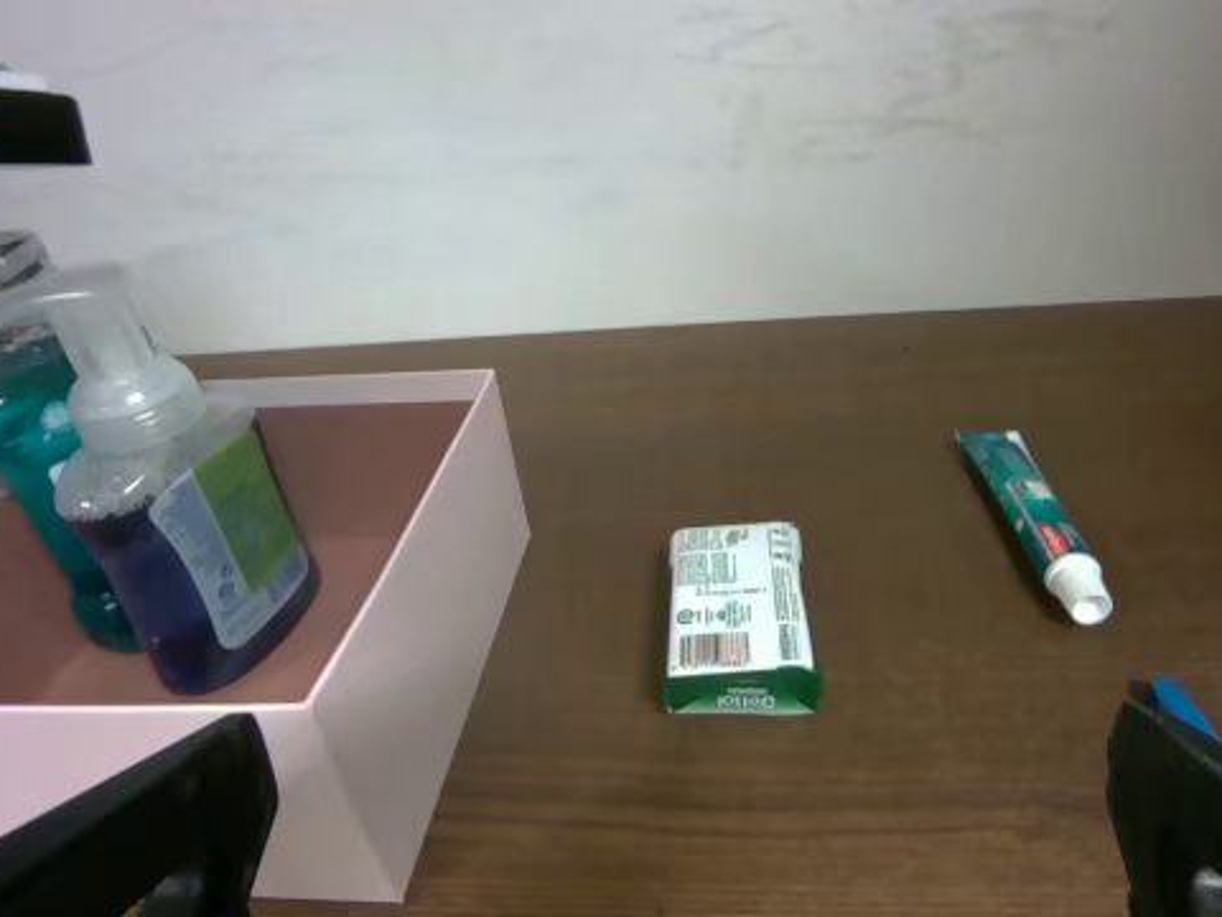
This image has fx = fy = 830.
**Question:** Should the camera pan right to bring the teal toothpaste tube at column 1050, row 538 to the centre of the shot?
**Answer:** yes

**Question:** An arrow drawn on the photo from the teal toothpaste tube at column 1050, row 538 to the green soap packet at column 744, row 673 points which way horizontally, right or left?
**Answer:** left

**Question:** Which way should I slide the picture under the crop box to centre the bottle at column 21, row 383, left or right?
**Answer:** right

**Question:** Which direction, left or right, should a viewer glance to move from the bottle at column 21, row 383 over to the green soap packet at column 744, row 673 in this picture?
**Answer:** right

